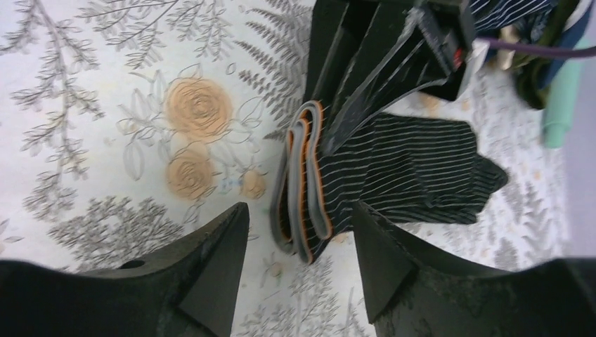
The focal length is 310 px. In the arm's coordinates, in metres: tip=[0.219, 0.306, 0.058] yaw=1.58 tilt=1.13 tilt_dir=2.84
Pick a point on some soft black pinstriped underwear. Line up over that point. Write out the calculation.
Soft black pinstriped underwear: at (408, 166)
Going straight down, the gripper lands at: (253, 212)
Error right in the image ≈ 0.141 m
Error up in the image ≈ 0.041 m
Image right, in the arm's axes = (cos(yaw), sin(yaw)) = (cos(1.58), sin(1.58)) = (-0.009, 1.000)
Image up, in the arm's axes = (-sin(yaw), cos(yaw)) = (-1.000, -0.009)
Move = error right * image right + error up * image up = 0.141 * (-0.009, 1.000) + 0.041 * (-1.000, -0.009) = (-0.042, 0.141) m
Goal = tip + move = (0.219, 0.306) + (-0.042, 0.141) = (0.177, 0.447) m
Distance to move = sqrt((-0.042)^2 + 0.141^2) = 0.147 m
Lined up before moving (within 0.02 m)? 0.147 >= 0.02, so no
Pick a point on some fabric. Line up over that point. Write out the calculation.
Fabric: at (204, 77)
Going straight down, the gripper lands at: (253, 212)
Error right in the image ≈ -0.036 m
Error up in the image ≈ 0.082 m
Image right, in the arm's axes = (cos(yaw), sin(yaw)) = (cos(1.58), sin(1.58)) = (-0.009, 1.000)
Image up, in the arm's axes = (-sin(yaw), cos(yaw)) = (-1.000, -0.009)
Move = error right * image right + error up * image up = -0.036 * (-0.009, 1.000) + 0.082 * (-1.000, -0.009) = (-0.082, -0.037) m
Goal = tip + move = (0.219, 0.306) + (-0.082, -0.037) = (0.137, 0.269) m
Distance to move = sqrt((-0.082)^2 + (-0.037)^2) = 0.090 m
Lined up before moving (within 0.02 m)? 0.090 >= 0.02, so no
